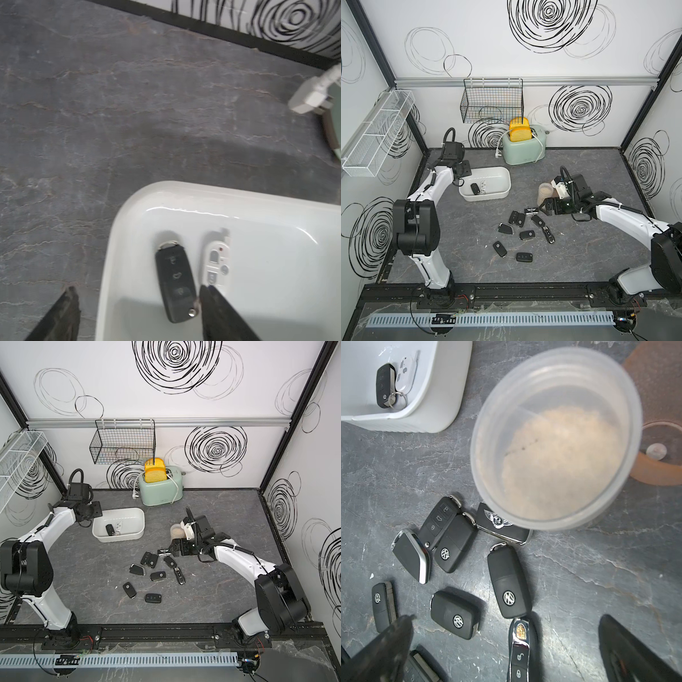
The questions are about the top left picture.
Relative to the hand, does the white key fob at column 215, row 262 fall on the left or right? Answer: Right for the white key fob at column 215, row 262.
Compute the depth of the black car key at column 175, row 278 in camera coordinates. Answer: 8.2 inches, roughly.
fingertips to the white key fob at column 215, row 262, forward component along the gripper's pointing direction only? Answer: About 4.0 inches along the axis.
